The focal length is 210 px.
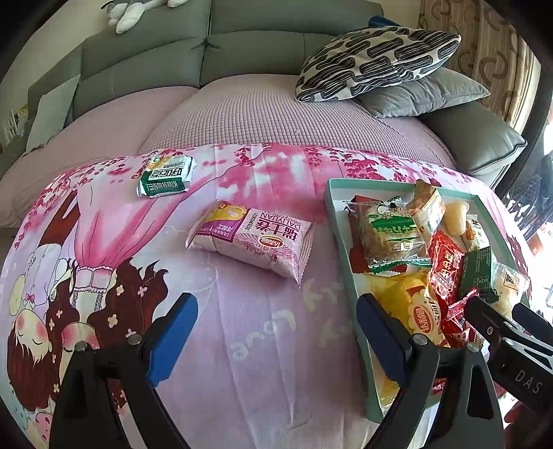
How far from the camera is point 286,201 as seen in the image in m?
0.231

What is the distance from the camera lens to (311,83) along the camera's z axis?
37.2 cm

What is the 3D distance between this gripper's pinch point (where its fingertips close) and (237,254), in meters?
0.052

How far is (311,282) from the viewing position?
17.6 centimetres

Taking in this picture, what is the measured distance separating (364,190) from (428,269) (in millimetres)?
121

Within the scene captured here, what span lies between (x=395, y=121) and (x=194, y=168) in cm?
44.1

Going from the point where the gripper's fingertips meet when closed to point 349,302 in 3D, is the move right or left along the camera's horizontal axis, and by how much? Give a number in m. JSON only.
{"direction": "right", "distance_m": 0.062}

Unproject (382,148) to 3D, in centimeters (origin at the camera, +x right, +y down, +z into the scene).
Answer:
(19.5, -16.3, 32.7)

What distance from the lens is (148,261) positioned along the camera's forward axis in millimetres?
179

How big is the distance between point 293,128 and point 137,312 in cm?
35.5

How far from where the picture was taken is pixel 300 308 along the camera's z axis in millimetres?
163

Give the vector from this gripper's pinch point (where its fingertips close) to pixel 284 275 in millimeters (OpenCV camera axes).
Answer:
(7, -6, 29)

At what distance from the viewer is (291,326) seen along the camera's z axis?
0.503 ft

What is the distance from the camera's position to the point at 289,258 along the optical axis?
0.159m

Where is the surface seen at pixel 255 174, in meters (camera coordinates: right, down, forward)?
(-0.025, -0.078, 0.253)

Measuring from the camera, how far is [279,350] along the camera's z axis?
143 millimetres

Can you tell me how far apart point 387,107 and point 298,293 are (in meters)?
0.446

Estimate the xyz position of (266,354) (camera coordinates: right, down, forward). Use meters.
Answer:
(-0.006, 0.086, 0.141)

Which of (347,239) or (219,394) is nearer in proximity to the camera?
(219,394)

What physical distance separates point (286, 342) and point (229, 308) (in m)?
0.052

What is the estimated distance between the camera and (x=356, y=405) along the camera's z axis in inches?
4.55

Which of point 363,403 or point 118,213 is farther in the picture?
point 118,213

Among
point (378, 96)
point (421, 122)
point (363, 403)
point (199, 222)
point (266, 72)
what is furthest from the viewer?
point (266, 72)

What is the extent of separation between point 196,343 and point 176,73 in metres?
0.934

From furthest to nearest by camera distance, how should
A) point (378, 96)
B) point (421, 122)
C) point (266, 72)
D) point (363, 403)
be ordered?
point (266, 72) → point (421, 122) → point (378, 96) → point (363, 403)

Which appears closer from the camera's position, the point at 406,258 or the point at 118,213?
the point at 406,258

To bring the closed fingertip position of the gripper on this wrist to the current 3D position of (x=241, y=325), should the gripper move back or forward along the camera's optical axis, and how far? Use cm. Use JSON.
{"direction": "forward", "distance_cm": 2.2}
